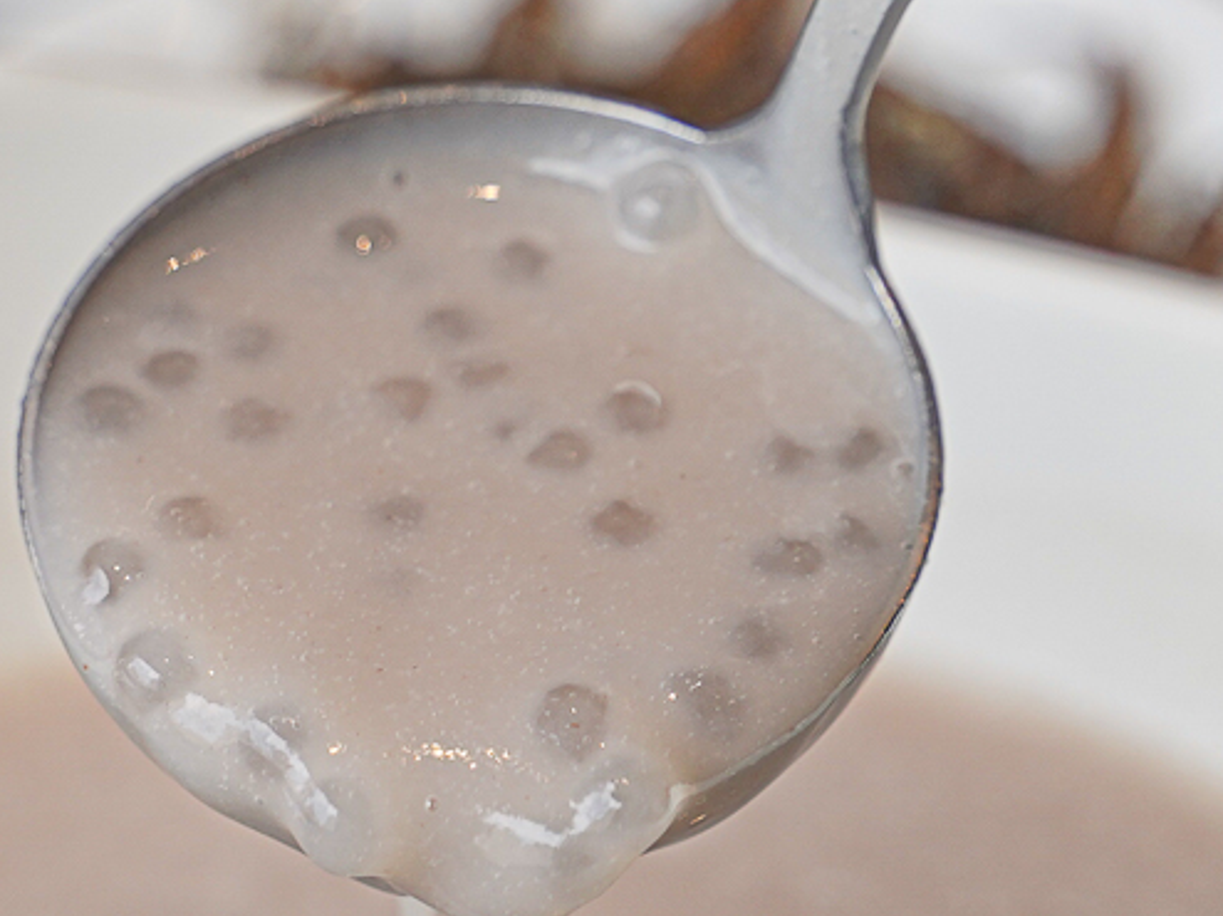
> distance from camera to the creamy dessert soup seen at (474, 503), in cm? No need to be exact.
27
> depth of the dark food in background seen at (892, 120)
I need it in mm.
436
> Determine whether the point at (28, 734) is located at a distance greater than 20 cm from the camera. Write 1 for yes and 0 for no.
1
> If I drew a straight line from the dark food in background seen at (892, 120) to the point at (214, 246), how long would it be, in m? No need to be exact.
0.17
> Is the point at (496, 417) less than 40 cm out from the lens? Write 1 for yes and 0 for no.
1
